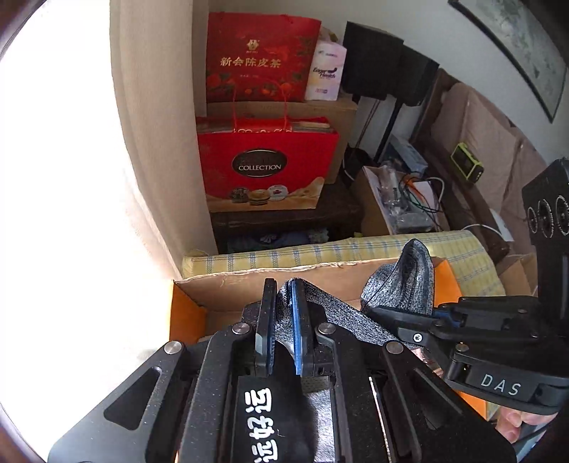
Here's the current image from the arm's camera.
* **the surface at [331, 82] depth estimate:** 0.451 metres
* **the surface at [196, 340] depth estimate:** 0.187 metres
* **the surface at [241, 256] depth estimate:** 0.284 metres
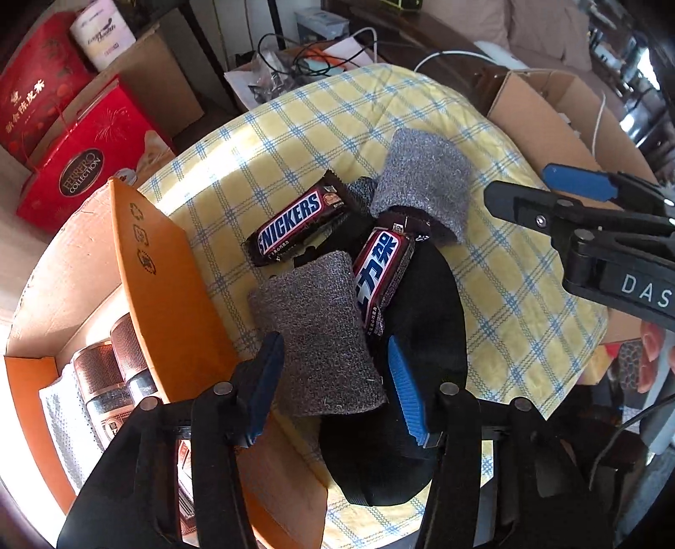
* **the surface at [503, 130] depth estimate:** 0.229 metres
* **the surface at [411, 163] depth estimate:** 0.168 metres
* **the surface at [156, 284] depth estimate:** 0.110 metres
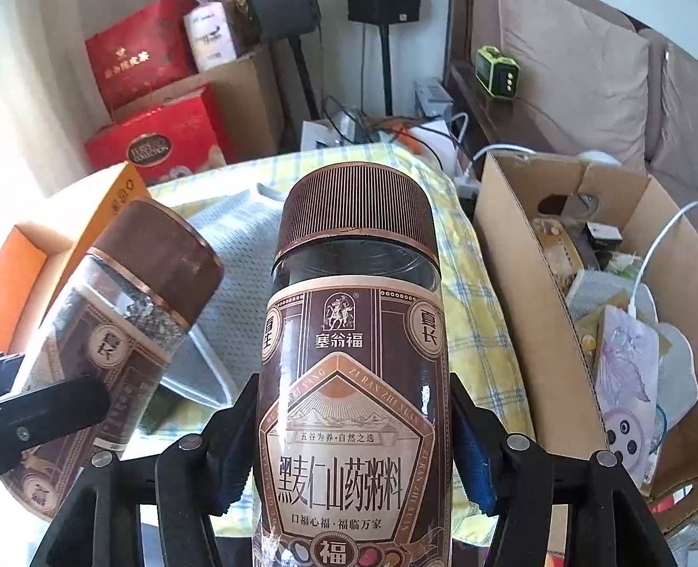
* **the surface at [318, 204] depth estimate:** 0.106 metres
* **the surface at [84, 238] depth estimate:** 0.205 metres
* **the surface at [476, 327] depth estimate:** 0.229 metres
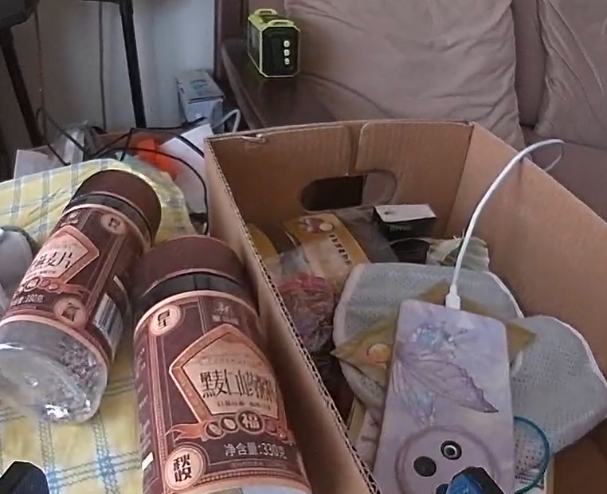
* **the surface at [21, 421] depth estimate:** 0.219 metres
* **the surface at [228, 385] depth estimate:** 0.176 metres
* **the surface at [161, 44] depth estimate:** 1.035 metres
